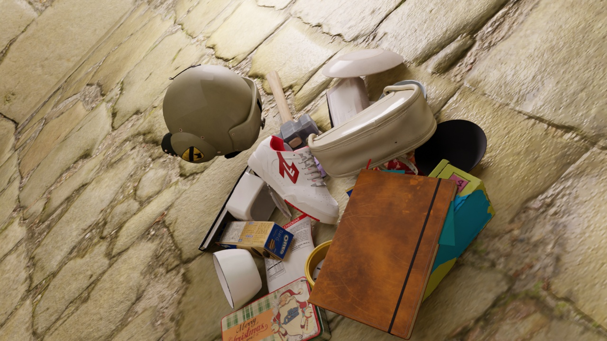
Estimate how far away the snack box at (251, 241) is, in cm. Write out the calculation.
Edge pixels: (223, 229), (289, 246)
Physical span ≈ 14.1 cm
Span in pixels = sqrt((289 - 223)^2 + (246 - 229)^2) = 68 px
Focal length ≈ 440 px
Depth = focal length * physical span / span in pixels = 440 * 14.1 / 68 = 91.2 cm
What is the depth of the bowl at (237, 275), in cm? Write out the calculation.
Edge pixels: (220, 250), (240, 307)
Physical span ≈ 11.8 cm
Span in pixels = sqrt((240 - 220)^2 + (307 - 250)^2) = 60 px
Depth = focal length * physical span / span in pixels = 440 * 11.8 / 60 = 86.5 cm
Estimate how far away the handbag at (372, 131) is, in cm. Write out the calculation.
Edge pixels: (322, 168), (426, 101)
Physical span ≈ 23.2 cm
Span in pixels = sqrt((426 - 322)^2 + (168 - 101)^2) = 124 px
Depth = focal length * physical span / span in pixels = 440 * 23.2 / 124 = 82.3 cm
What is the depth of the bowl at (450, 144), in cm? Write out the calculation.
Edge pixels: (414, 150), (486, 149)
Physical span ≈ 12.7 cm
Span in pixels = sqrt((486 - 414)^2 + (150 - 149)^2) = 72 px
Depth = focal length * physical span / span in pixels = 440 * 12.7 / 72 = 77.6 cm
